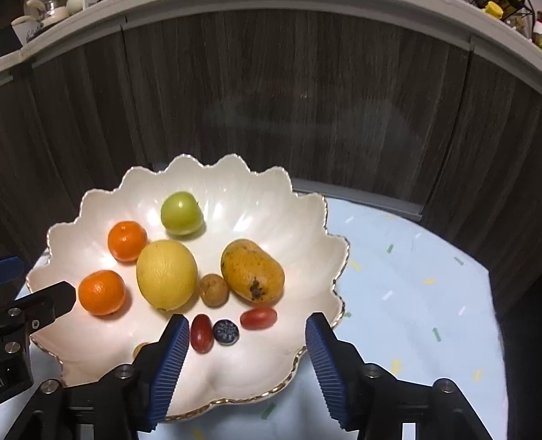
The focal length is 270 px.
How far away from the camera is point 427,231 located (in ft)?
1.057

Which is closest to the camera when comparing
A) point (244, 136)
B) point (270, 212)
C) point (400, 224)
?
point (270, 212)

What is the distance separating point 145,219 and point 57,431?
28.0 centimetres

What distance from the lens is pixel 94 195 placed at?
0.258 m

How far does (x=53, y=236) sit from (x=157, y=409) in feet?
0.790

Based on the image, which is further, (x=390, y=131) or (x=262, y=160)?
(x=262, y=160)

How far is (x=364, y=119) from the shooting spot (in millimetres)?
399

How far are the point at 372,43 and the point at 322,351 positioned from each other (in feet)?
1.342

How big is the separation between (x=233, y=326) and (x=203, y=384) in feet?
0.180

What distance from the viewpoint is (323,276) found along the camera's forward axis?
0.213 m

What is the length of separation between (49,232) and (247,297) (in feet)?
0.696

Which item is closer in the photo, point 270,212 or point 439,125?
point 270,212

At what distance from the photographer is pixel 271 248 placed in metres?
0.278

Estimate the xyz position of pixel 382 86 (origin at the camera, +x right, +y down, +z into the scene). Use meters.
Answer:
(0.175, -0.210, 0.355)

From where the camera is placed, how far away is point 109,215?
0.270m

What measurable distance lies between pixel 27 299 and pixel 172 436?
0.468ft

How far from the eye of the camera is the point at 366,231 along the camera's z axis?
32.1cm

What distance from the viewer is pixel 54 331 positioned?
149mm

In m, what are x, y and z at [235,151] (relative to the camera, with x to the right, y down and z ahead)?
(-0.065, -0.130, 0.494)

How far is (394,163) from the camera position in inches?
16.95

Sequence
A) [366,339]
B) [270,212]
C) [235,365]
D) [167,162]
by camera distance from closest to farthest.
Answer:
[235,365], [366,339], [270,212], [167,162]

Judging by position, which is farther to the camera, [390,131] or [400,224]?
[390,131]

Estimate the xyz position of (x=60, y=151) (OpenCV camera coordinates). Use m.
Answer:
(-0.593, -0.218, 0.580)
